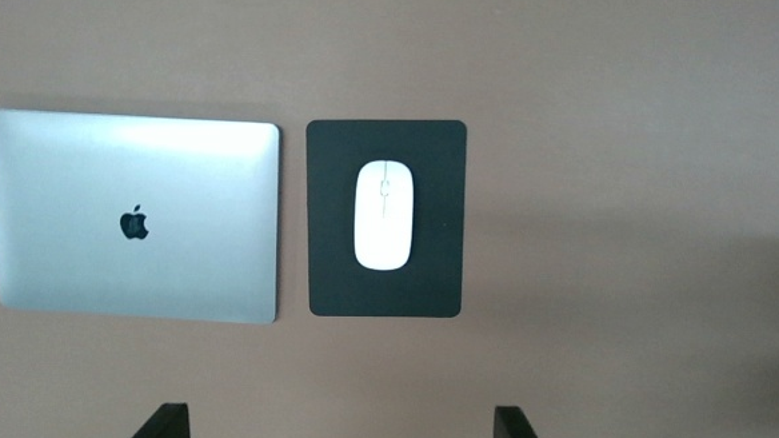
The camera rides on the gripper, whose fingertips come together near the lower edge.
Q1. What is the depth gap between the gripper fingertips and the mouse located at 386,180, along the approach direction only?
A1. about 36.8 centimetres

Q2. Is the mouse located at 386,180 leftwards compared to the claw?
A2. no

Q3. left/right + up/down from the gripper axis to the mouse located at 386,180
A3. 2.2 centimetres to the right / 8.7 centimetres up

